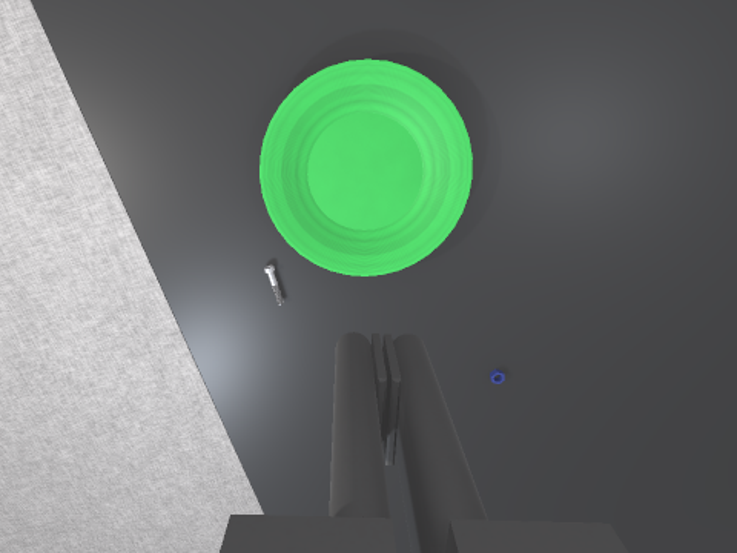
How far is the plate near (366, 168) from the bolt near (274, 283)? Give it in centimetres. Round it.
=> Around 14 cm.
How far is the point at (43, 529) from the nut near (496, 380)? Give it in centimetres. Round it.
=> Around 170 cm.
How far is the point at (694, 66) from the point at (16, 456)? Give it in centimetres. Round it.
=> Around 179 cm.
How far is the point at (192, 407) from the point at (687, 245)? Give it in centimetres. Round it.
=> Around 124 cm.
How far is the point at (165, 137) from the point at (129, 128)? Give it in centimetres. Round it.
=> Around 3 cm.
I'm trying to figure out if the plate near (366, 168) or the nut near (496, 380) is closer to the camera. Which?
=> The plate.
